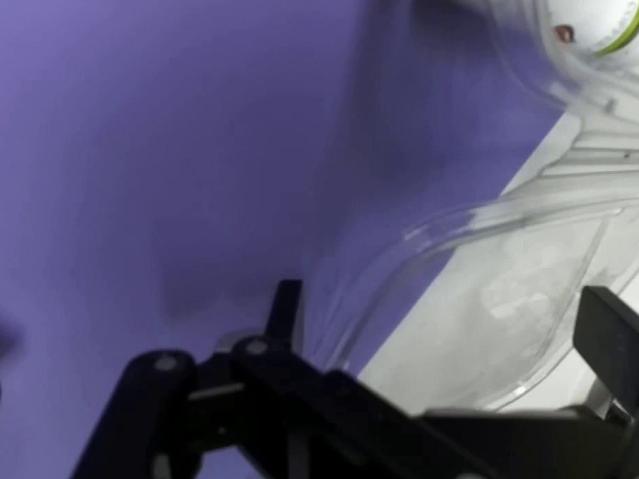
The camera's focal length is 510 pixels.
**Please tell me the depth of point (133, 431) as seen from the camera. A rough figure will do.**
The z-distance from the camera to point (133, 431) is 90 millimeters.

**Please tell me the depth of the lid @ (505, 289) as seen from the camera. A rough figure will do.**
The z-distance from the camera to the lid @ (505, 289) is 227 millimeters.

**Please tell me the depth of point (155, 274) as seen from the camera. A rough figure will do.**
The z-distance from the camera to point (155, 274) is 136 millimeters.

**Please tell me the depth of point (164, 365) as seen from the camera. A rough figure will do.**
The z-distance from the camera to point (164, 365) is 107 millimeters.

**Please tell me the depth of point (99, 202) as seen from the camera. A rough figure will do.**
The z-distance from the camera to point (99, 202) is 121 millimeters.

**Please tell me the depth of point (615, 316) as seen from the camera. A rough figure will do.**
The z-distance from the camera to point (615, 316) is 134 millimeters.

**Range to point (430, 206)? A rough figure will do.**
The range from the camera to point (430, 206) is 177 millimeters.

